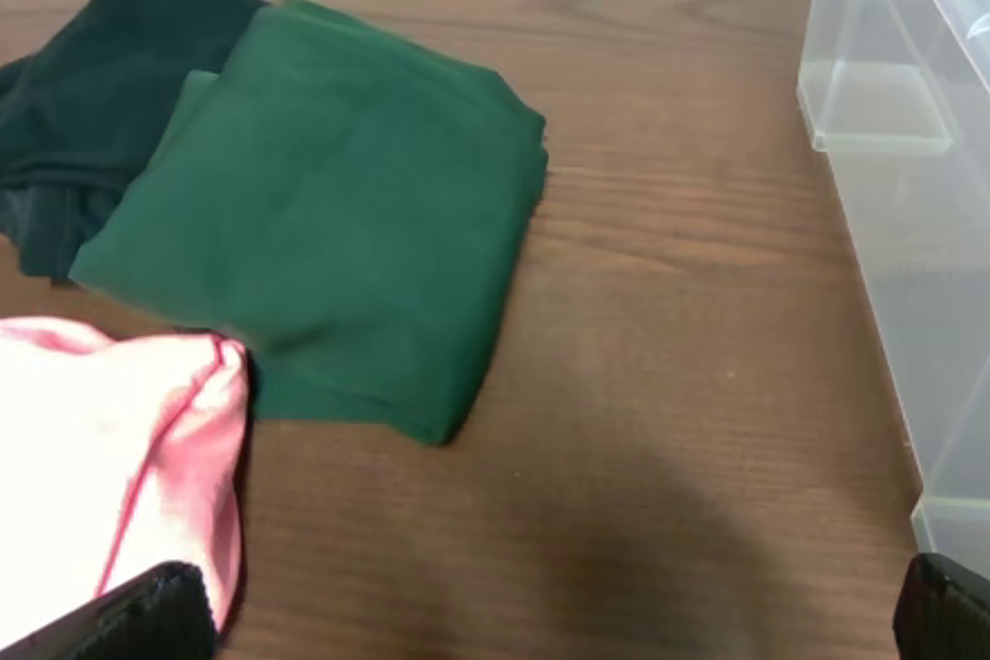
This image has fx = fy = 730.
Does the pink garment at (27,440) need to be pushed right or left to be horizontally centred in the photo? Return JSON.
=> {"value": "right"}
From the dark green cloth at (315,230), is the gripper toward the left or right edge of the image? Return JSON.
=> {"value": "right"}
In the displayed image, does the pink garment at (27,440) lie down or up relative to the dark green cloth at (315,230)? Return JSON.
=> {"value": "down"}
